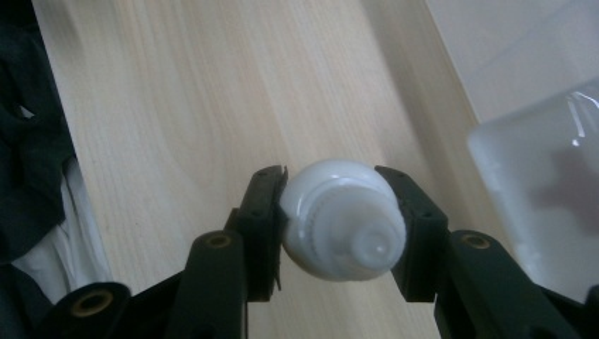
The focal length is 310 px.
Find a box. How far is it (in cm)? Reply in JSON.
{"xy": [543, 205], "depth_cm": 10.7}
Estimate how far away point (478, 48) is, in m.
0.171
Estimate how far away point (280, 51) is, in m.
0.170
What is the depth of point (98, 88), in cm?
17.0
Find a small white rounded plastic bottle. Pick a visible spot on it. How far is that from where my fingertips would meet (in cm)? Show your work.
Where the fingertips would meet: pixel (322, 192), depth ≈ 11.2 cm
Small white rounded plastic bottle: pixel (342, 218), depth ≈ 7.1 cm
Forward = object depth - fingertip depth = 7.1 - 11.2 = -4.1 cm
Right of the fingertips ≈ 0.1 cm
Down from the fingertips ≈ 0.3 cm
Distance = √(forward² + right² + down²) = √((-4.1)² + 0.1² + 0.3²) = 4.1 cm
